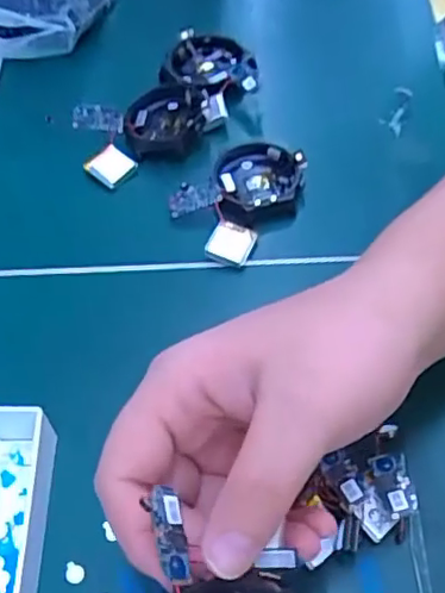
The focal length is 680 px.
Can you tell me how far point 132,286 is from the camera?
0.363 m

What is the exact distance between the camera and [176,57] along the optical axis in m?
0.457

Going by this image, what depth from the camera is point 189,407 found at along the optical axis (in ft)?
0.672

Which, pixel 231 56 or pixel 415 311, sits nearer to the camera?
pixel 415 311

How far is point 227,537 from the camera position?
0.596ft

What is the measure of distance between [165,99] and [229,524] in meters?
0.311

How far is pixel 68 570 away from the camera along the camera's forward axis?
0.265 m

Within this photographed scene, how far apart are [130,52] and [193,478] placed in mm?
379

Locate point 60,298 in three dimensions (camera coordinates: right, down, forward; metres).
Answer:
(-0.084, 0.003, 0.363)

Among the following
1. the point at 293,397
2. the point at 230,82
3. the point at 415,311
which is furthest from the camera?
the point at 230,82

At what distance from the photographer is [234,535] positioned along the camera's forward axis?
0.596ft

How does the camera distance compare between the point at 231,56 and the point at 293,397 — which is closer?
the point at 293,397

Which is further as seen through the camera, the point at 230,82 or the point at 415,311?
the point at 230,82

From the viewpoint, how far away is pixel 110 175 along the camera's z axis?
0.406 metres

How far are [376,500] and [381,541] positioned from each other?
0.054 feet

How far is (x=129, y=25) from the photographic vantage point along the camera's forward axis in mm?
515

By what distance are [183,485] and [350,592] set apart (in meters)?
0.088

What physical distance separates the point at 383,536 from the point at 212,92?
28.1 cm

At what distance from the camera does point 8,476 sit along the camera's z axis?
0.950 feet

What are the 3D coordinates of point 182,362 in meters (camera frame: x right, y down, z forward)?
(-0.012, 0.021, 0.211)

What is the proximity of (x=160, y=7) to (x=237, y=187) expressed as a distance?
0.642ft

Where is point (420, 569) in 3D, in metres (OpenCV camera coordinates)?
(0.079, 0.109, 0.256)

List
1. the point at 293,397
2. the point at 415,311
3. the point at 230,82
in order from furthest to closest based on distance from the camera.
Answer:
1. the point at 230,82
2. the point at 415,311
3. the point at 293,397
